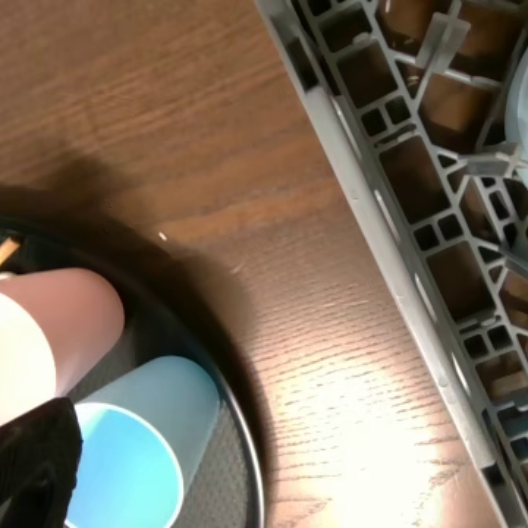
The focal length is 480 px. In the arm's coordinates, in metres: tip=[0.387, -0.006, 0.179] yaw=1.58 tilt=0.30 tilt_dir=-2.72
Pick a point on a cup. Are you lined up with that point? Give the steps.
Cup: pixel (11, 336)
Where the gripper would land: (359, 271)
Offset right in the image ≈ -0.161 m
Offset up in the image ≈ -0.022 m
Image right, in the arm's axes = (cos(yaw), sin(yaw)) = (cos(1.58), sin(1.58)) = (-0.009, 1.000)
Image up, in the arm's axes = (-sin(yaw), cos(yaw)) = (-1.000, -0.009)
Move = offset right * image right + offset up * image up = -0.161 * (-0.009, 1.000) + (-0.022) * (-1.000, -0.009) = (0.023, -0.161) m
Goal = tip + move = (0.387, -0.006) + (0.023, -0.161) = (0.410, -0.167) m
Length of the move = sqrt(0.023^2 + (-0.161)^2) = 0.163 m
Lined up (within 0.02 m)? 0.163 >= 0.02, so no
